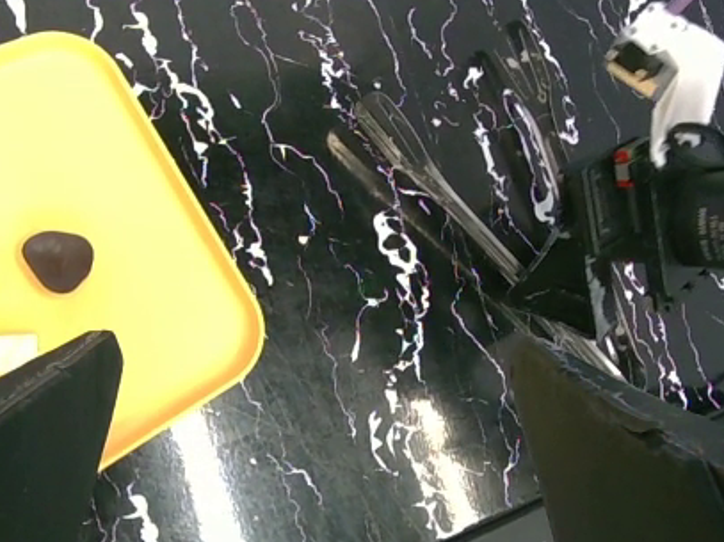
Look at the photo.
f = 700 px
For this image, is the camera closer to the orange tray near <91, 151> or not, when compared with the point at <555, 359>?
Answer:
Nope
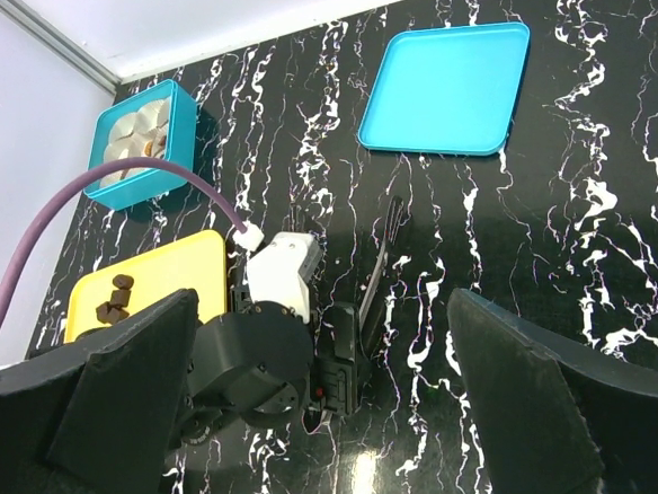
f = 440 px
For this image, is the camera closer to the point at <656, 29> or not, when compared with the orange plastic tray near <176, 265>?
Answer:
Yep
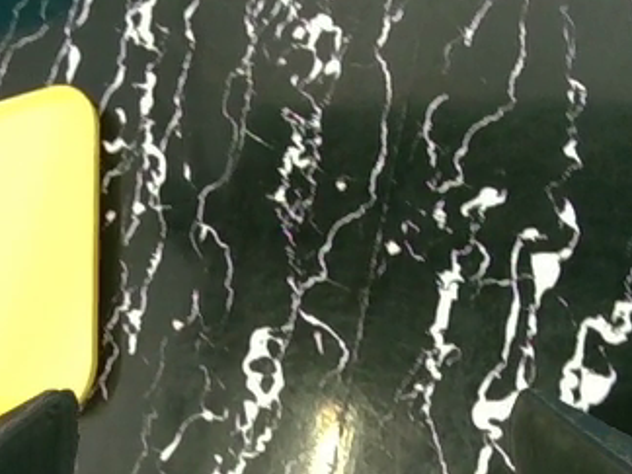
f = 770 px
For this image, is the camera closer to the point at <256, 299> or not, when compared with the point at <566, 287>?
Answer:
Nope
